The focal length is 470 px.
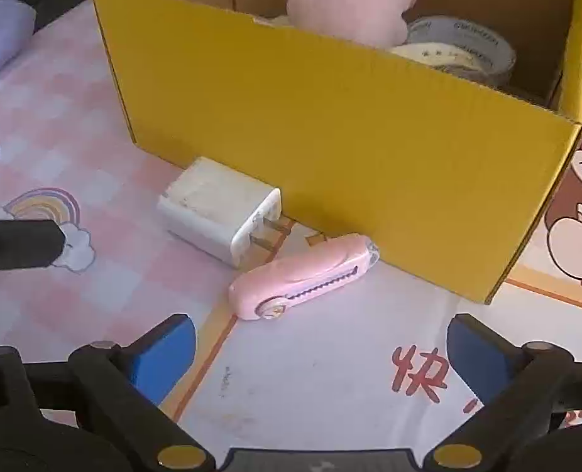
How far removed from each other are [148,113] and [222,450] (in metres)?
0.188

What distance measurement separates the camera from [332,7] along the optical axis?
25.6 cm

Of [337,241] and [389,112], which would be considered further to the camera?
[337,241]

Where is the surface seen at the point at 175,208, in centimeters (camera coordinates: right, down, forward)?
(-5.9, -1.4, 23.5)

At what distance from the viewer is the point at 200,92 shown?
0.219 m

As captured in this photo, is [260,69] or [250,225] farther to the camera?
[250,225]

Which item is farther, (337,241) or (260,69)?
(337,241)

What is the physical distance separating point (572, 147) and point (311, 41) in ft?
0.330

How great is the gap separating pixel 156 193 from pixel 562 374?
0.799 feet

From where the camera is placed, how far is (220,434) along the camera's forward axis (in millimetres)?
189

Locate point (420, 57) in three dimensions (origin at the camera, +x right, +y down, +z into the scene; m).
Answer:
(0.062, -0.086, 0.209)

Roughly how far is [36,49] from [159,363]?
0.424 meters

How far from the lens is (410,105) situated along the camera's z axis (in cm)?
15.9

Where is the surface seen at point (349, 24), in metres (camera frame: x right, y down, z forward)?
(0.033, -0.124, 0.256)

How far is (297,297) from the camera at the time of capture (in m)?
0.219

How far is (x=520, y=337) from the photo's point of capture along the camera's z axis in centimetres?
21.0

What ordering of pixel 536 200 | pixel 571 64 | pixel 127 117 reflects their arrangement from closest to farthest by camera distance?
1. pixel 536 200
2. pixel 571 64
3. pixel 127 117

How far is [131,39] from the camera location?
218 millimetres

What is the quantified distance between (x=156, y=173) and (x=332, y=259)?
0.133 meters

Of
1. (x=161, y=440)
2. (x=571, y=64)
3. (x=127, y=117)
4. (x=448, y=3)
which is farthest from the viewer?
(x=448, y=3)

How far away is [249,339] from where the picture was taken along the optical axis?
21.7 centimetres

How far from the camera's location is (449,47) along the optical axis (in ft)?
0.706

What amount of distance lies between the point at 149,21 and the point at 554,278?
25.0cm
